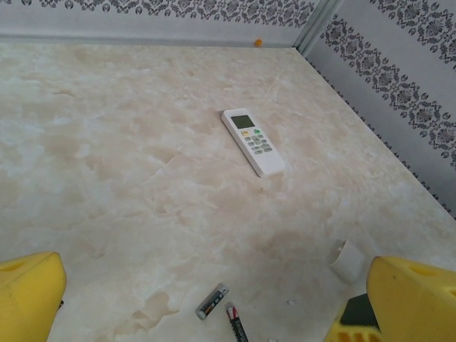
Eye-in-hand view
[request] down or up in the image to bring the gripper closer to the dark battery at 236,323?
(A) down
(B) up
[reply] (A) down
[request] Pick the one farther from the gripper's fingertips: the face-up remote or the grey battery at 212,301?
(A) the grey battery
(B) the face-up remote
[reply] (B) the face-up remote
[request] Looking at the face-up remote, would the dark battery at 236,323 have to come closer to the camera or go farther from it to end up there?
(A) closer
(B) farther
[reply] (B) farther
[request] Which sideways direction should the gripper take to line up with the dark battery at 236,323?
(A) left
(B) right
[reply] (B) right
